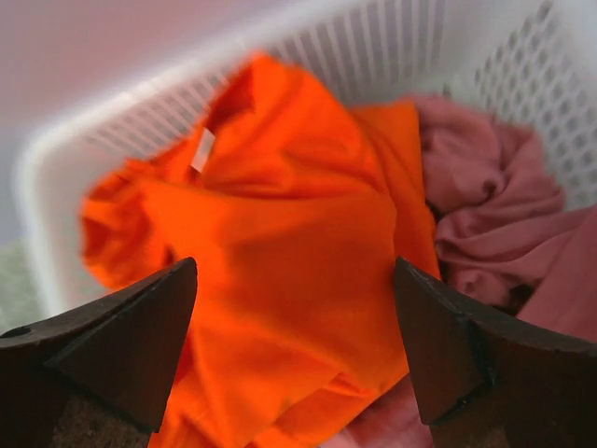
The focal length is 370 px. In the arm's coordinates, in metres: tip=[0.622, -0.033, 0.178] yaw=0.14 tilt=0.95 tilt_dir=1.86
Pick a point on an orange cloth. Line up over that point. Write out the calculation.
Orange cloth: at (295, 221)
Going straight down, the gripper lands at: (299, 266)
Gap right in the picture ≈ -0.001 m
Gap up in the picture ≈ 0.019 m
Picture right, in the arm's axes = (cos(yaw), sin(yaw)) = (cos(0.14), sin(0.14)) = (0.990, 0.140)
Picture up, in the arm's axes = (-sin(yaw), cos(yaw)) = (-0.140, 0.990)
Move = gap right × picture right + gap up × picture up = -0.001 × (0.990, 0.140) + 0.019 × (-0.140, 0.990) = (-0.004, 0.019) m
Target = tip + move = (0.622, -0.033) + (-0.004, 0.019) = (0.618, -0.014) m
Length of the move = √((-0.004)² + 0.019²) = 0.019 m
Lined up already (within 0.02 m)? 0.019 < 0.02, so yes
